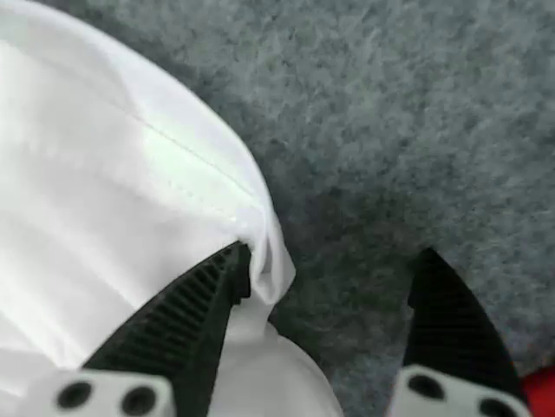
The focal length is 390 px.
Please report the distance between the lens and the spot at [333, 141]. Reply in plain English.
Looks like 99mm.
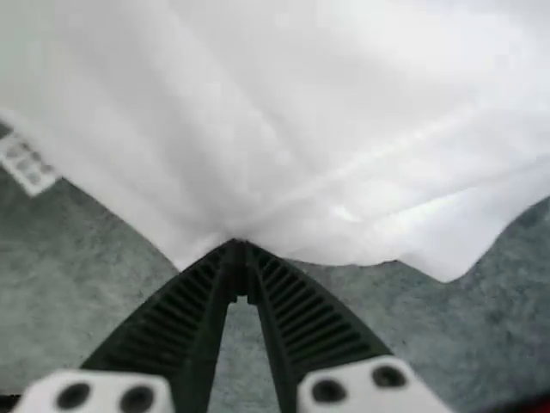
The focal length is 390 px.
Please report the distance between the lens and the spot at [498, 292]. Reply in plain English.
Looks like 141mm.
